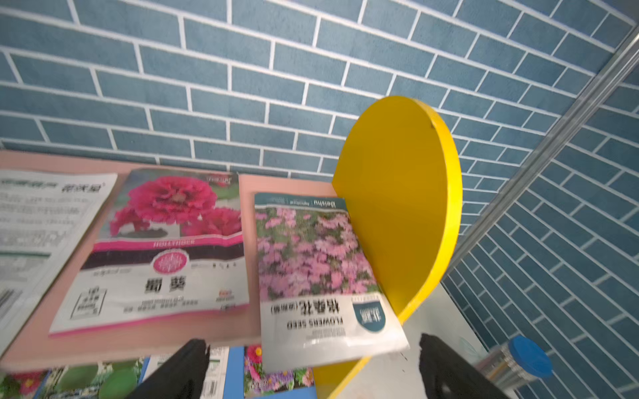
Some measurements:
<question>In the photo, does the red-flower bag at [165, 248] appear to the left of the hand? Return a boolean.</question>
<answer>True</answer>
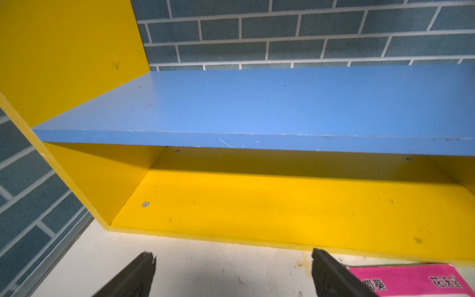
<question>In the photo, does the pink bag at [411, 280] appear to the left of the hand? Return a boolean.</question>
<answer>False</answer>
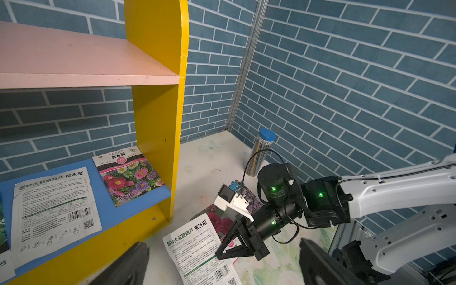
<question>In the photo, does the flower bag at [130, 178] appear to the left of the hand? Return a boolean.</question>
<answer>True</answer>
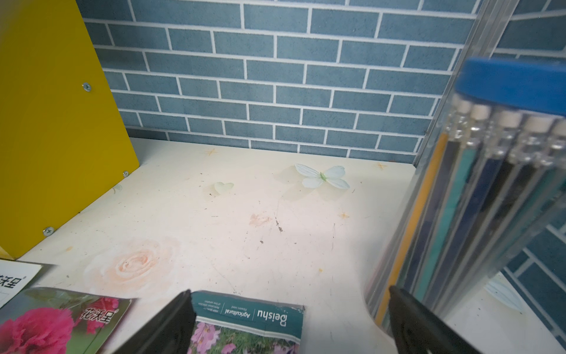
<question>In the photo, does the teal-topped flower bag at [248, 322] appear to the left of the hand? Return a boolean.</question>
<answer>True</answer>
